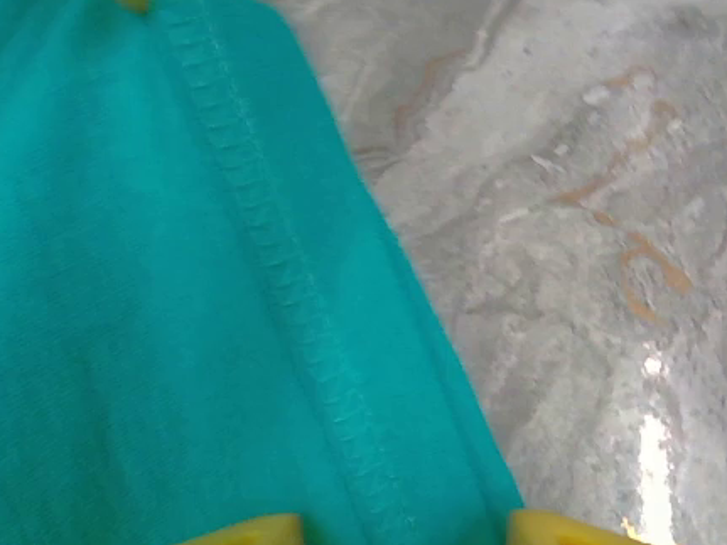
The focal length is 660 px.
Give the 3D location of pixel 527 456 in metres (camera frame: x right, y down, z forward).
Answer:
(0.028, 0.031, 0.110)

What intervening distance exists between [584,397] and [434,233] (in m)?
0.041

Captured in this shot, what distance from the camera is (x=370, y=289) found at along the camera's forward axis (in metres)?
0.117

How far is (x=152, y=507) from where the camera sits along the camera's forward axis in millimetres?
103

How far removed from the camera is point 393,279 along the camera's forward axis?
11.8 cm

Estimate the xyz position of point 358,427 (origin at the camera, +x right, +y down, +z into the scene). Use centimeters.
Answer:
(-0.1, 2.5, 10.6)

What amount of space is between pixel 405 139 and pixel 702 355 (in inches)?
2.75

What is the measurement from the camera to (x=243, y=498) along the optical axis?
0.105 m

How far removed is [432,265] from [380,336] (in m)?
0.019

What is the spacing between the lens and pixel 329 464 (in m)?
0.105

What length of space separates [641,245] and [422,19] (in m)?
0.068

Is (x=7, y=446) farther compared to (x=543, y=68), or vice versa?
(x=543, y=68)

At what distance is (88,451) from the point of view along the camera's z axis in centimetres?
10.4

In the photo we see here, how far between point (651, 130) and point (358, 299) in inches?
2.83

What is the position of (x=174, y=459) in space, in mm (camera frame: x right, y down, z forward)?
(-30, 29, 104)

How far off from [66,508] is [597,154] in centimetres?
11.6

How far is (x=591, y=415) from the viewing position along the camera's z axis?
113 millimetres

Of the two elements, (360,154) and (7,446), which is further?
(360,154)

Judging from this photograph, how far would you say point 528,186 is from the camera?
13.0 centimetres

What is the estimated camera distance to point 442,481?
10.4 cm

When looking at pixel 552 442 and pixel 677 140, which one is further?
pixel 677 140
